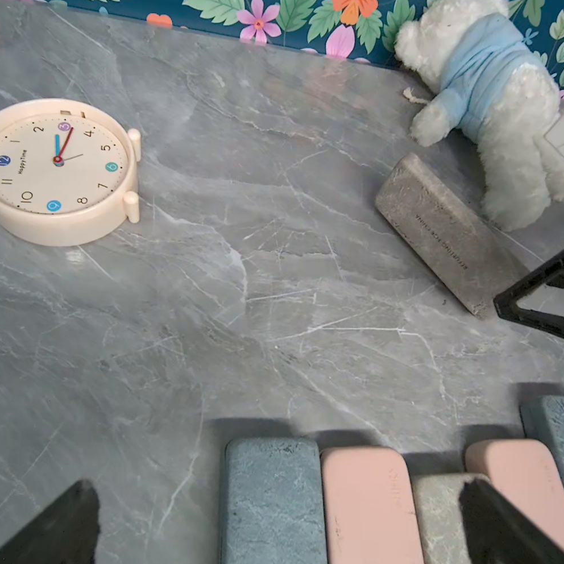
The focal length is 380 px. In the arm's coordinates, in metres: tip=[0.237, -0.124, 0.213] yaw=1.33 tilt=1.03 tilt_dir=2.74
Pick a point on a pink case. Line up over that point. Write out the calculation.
Pink case: at (376, 556)
Where the gripper would land: (217, 517)
Gap right in the image ≈ 0.104 m
Gap up in the image ≈ -0.022 m
Image right, in the arm's axes = (cos(yaw), sin(yaw)) = (cos(1.33), sin(1.33)) = (0.238, 0.971)
Image up, in the arm's axes = (-sin(yaw), cos(yaw)) = (-0.971, 0.238)
Move = gap right × image right + gap up × image up = 0.104 × (0.238, 0.971) + (-0.022) × (-0.971, 0.238) = (0.046, 0.096) m
New position = tip + move = (0.237, -0.124) + (0.046, 0.096) = (0.283, -0.028) m
Distance to move = √(0.046² + 0.096²) = 0.106 m
Lined up before the move (within 0.02 m)? 0.106 ≥ 0.02, so no
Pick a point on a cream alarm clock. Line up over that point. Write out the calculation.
Cream alarm clock: at (53, 158)
Where the gripper would land: (217, 517)
Gap right in the image ≈ -0.161 m
Gap up in the image ≈ 0.244 m
Image right, in the arm's axes = (cos(yaw), sin(yaw)) = (cos(1.33), sin(1.33)) = (0.238, 0.971)
Image up, in the arm's axes = (-sin(yaw), cos(yaw)) = (-0.971, 0.238)
Move = gap right × image right + gap up × image up = -0.161 × (0.238, 0.971) + 0.244 × (-0.971, 0.238) = (-0.275, -0.098) m
New position = tip + move = (0.237, -0.124) + (-0.275, -0.098) = (-0.038, -0.222) m
Distance to move = √((-0.275)² + (-0.098)²) = 0.292 m
Lined up before the move (within 0.02 m)? 0.292 ≥ 0.02, so no
